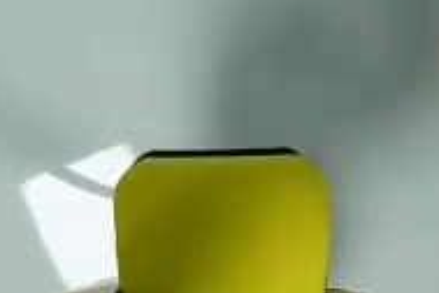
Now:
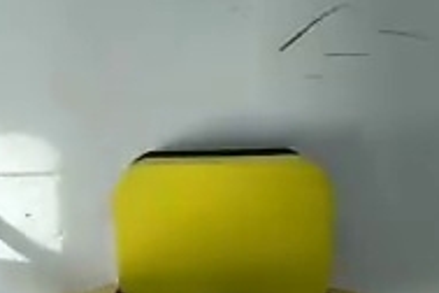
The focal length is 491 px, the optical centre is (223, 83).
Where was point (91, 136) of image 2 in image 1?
out of view
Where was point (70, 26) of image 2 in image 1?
out of view
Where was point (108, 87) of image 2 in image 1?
out of view
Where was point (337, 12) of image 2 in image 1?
out of view
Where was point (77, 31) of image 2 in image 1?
out of view
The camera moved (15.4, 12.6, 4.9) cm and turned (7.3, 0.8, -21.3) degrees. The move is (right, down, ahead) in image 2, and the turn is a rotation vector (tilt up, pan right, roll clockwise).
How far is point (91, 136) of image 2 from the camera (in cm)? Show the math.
Same point in image 1: out of view, so can't triangulate
Estimated depth ~ 13.8 cm
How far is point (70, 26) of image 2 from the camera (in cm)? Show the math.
Same point in image 1: out of view, so can't triangulate
Estimated depth ~ 14.0 cm
